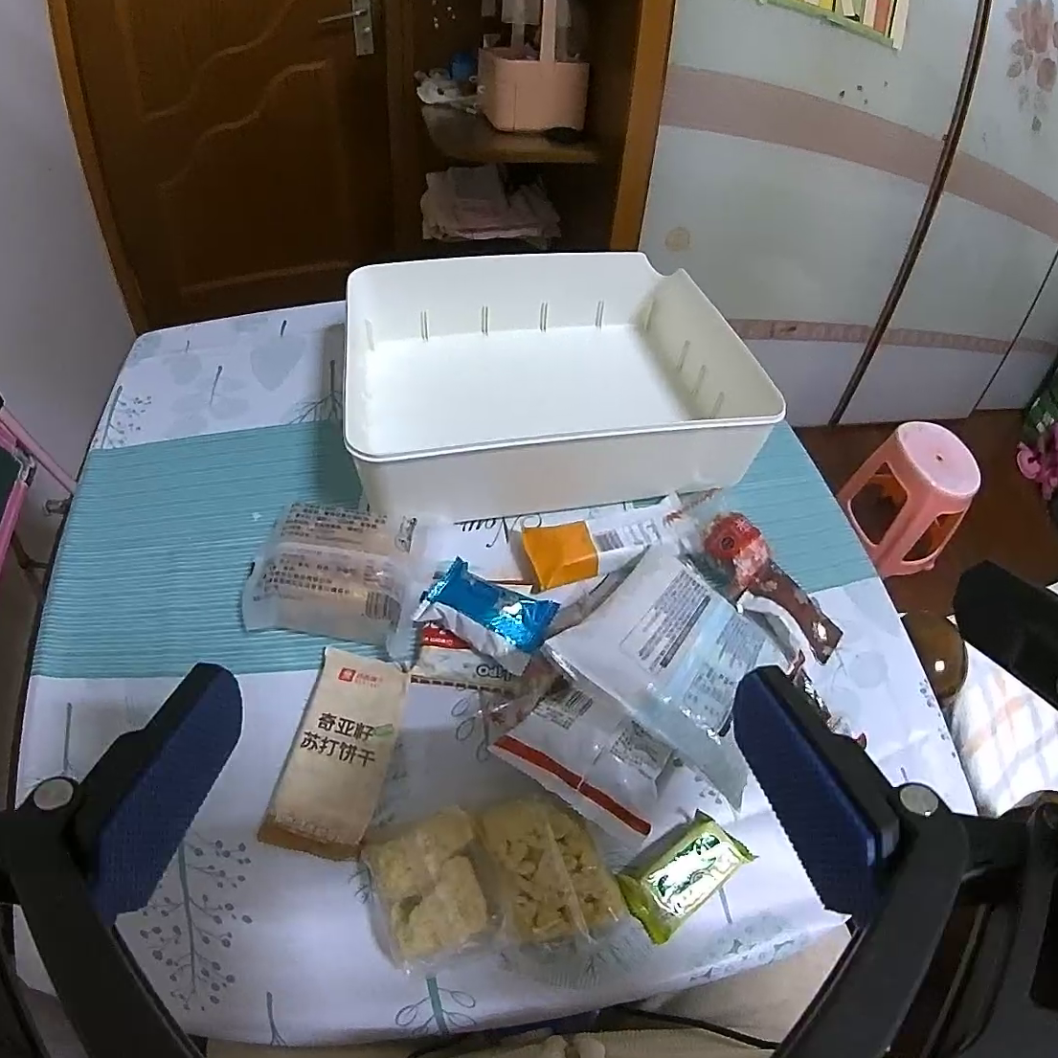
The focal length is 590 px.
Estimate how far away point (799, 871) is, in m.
0.266
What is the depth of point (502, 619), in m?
0.341
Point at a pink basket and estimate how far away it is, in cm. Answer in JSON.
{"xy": [524, 94], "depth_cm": 87.9}
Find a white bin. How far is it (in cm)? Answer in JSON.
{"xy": [551, 379], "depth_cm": 53.9}
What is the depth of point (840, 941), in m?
0.233
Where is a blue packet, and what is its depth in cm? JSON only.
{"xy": [492, 617], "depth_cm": 34.1}
